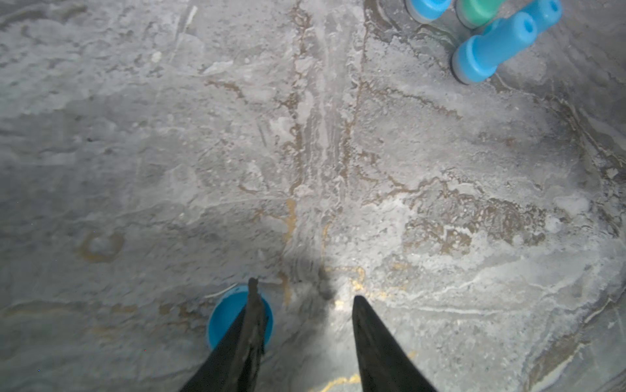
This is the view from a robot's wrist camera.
gap fingertips the blue cap at (223,315) ... 35 millimetres
